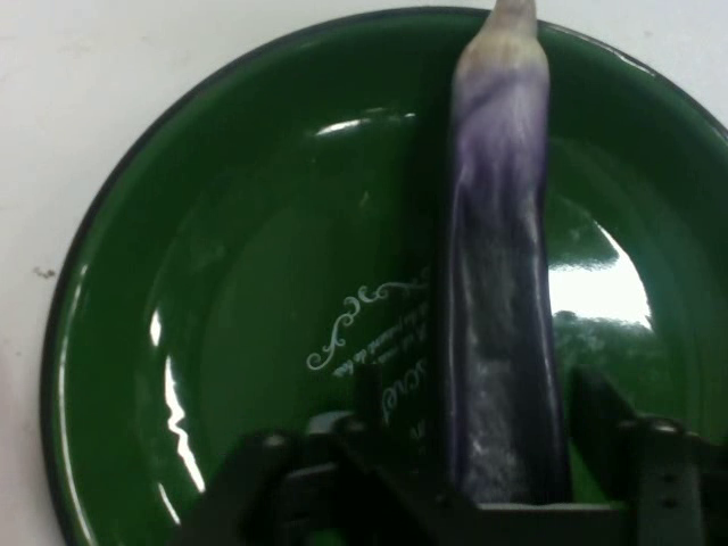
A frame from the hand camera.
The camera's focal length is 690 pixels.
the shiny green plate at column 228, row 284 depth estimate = 23 centimetres
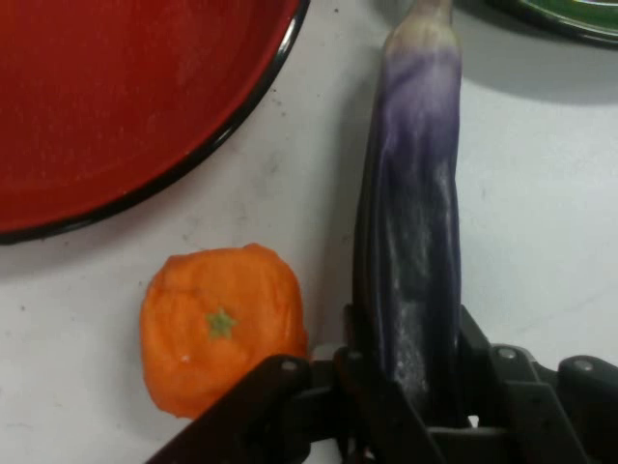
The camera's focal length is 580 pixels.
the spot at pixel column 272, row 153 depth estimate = 23 centimetres
